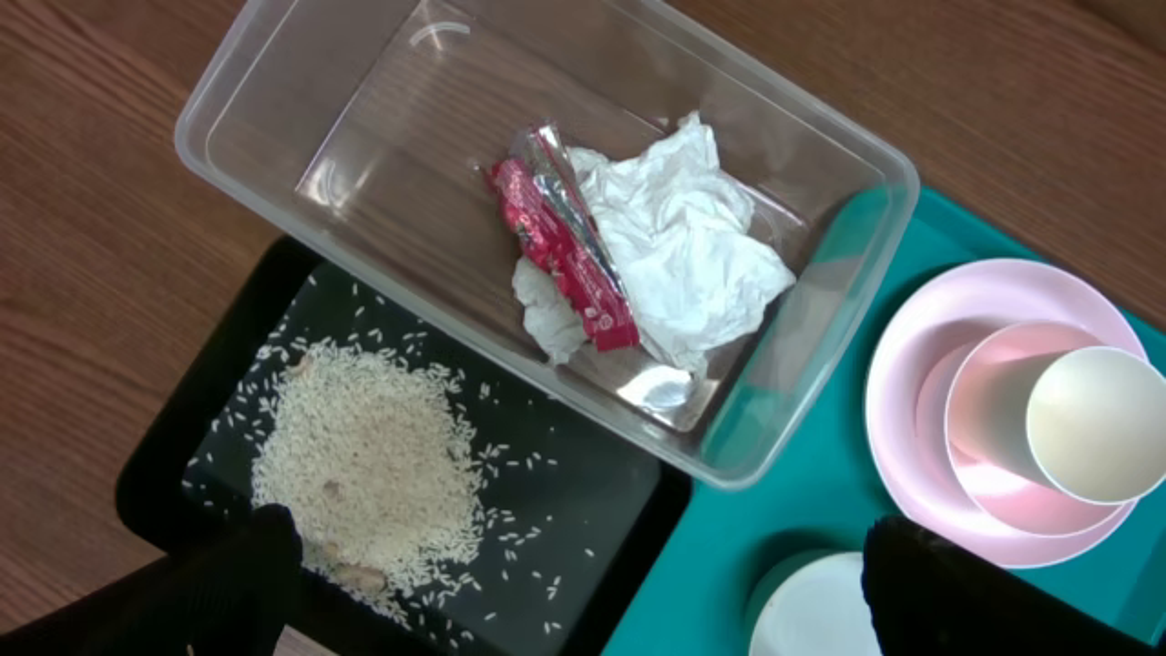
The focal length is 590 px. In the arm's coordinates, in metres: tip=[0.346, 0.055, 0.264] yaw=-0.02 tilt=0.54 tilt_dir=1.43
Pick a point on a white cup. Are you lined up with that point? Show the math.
White cup: at (1063, 416)
Going straight down, the gripper lands at: (550, 419)
Offset right in the picture ≈ 0.247 m
Offset up in the picture ≈ 0.010 m
Picture right, in the arm's axes = (cos(yaw), sin(yaw)) = (cos(-0.02), sin(-0.02)) = (1.000, -0.020)
Picture up, in the arm's axes = (-sin(yaw), cos(yaw)) = (0.020, 1.000)
Move = offset right × picture right + offset up × picture up = 0.247 × (1.000, -0.020) + 0.010 × (0.020, 1.000) = (0.247, 0.005) m
Target = tip + move = (0.346, 0.055) + (0.247, 0.005) = (0.593, 0.060) m
Length of the move = √(0.247² + 0.005²) = 0.247 m
Lined up (within 0.02 m)? 0.247 ≥ 0.02, so no
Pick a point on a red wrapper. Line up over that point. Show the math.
Red wrapper: at (532, 179)
Going straight down, the gripper lands at: (550, 419)
Offset right in the picture ≈ -0.013 m
Offset up in the picture ≈ 0.133 m
Picture right, in the arm's axes = (cos(yaw), sin(yaw)) = (cos(-0.02), sin(-0.02)) = (1.000, -0.020)
Picture up, in the arm's axes = (-sin(yaw), cos(yaw)) = (0.020, 1.000)
Move = offset right × picture right + offset up × picture up = -0.013 × (1.000, -0.020) + 0.133 × (0.020, 1.000) = (-0.010, 0.133) m
Target = tip + move = (0.346, 0.055) + (-0.010, 0.133) = (0.336, 0.188) m
Length of the move = √((-0.010)² + 0.133²) = 0.133 m
Lined up before moving (within 0.02 m)? 0.133 ≥ 0.02, so no
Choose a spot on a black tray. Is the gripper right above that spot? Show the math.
Black tray: at (613, 494)
Going straight down, the gripper lands at: (550, 419)
Offset right in the picture ≈ 0.039 m
Offset up in the picture ≈ -0.046 m
Picture right, in the arm's axes = (cos(yaw), sin(yaw)) = (cos(-0.02), sin(-0.02)) = (1.000, -0.020)
Picture up, in the arm's axes = (-sin(yaw), cos(yaw)) = (0.020, 1.000)
Move = offset right × picture right + offset up × picture up = 0.039 × (1.000, -0.020) + (-0.046) × (0.020, 1.000) = (0.038, -0.047) m
Target = tip + move = (0.346, 0.055) + (0.038, -0.047) = (0.384, 0.008) m
Length of the move = √(0.038² + (-0.047)²) = 0.060 m
Lined up (within 0.02 m)? 0.060 ≥ 0.02, so no
